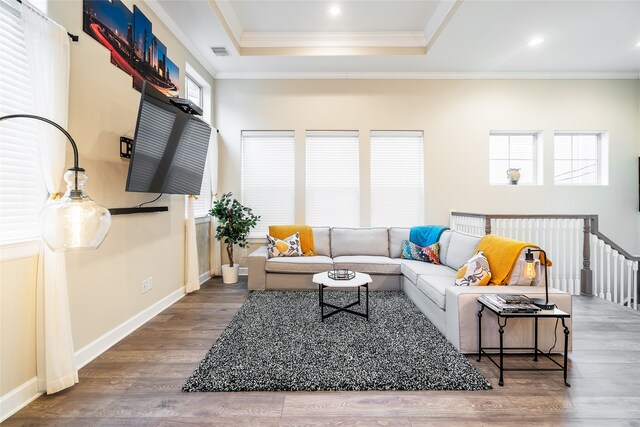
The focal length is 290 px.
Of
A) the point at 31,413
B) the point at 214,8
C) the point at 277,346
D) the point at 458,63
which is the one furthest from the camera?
the point at 458,63

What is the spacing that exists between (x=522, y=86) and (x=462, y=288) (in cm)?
402

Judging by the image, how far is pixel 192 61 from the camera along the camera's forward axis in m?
3.96

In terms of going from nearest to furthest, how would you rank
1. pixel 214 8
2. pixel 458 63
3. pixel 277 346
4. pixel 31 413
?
1. pixel 31 413
2. pixel 277 346
3. pixel 214 8
4. pixel 458 63

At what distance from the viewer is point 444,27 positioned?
350cm

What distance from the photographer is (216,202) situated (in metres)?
4.27

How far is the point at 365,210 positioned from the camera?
4.77 m

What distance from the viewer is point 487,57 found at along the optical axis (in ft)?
13.6

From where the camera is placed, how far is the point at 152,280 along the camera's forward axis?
10.0ft

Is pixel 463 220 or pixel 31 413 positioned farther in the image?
pixel 463 220

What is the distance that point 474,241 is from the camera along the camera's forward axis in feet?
10.3

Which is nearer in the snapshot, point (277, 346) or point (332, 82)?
point (277, 346)

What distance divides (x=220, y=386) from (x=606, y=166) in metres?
6.16

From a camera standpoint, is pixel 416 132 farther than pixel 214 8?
Yes

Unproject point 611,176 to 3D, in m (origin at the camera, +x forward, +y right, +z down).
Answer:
(4.61, 4.60, -0.58)

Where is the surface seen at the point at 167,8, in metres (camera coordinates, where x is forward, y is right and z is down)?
(3.09, -1.62, -2.17)

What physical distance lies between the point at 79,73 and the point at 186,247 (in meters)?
2.20

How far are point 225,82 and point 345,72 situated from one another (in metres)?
1.94

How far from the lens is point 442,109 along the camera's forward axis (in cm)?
470

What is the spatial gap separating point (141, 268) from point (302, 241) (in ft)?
7.01

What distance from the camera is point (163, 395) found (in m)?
1.80

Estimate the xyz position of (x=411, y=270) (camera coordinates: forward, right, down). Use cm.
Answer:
(350, 110, 69)

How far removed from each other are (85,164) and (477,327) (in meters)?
3.21
